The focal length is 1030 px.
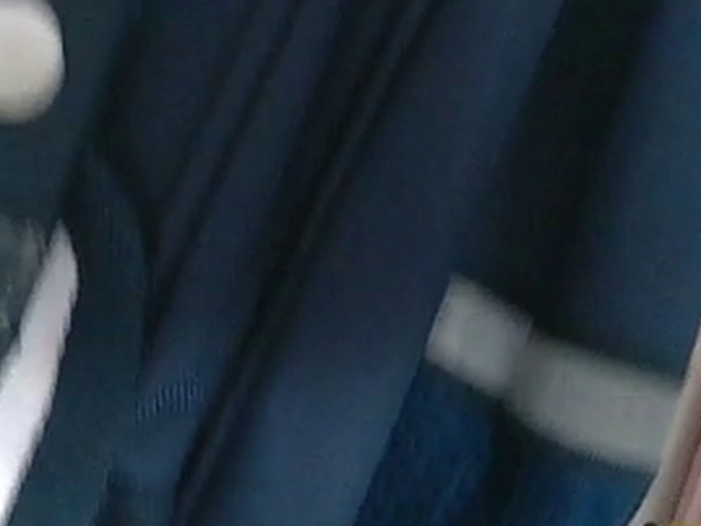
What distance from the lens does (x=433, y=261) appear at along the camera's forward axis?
0.446 feet

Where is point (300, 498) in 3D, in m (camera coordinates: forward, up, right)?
(0.138, -0.031, -0.007)

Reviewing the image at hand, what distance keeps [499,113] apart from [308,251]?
31mm

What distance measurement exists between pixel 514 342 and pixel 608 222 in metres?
0.022

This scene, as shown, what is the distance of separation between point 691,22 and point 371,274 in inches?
2.13

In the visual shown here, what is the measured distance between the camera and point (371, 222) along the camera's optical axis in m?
0.135

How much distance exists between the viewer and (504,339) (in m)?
0.149

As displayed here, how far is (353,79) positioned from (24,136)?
43mm

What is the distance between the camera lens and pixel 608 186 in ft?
0.456

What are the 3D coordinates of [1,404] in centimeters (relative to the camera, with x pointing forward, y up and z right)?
(13.4, -1.9, -4.6)

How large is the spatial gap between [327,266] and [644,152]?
0.045 metres

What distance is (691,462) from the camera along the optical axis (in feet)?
0.608

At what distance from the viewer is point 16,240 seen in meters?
0.129

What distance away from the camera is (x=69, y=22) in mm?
124

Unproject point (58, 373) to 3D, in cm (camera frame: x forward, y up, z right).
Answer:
(13.3, -1.4, -3.8)

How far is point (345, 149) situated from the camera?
0.444 ft

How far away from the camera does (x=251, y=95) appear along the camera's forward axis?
130 millimetres

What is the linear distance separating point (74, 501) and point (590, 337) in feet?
0.234
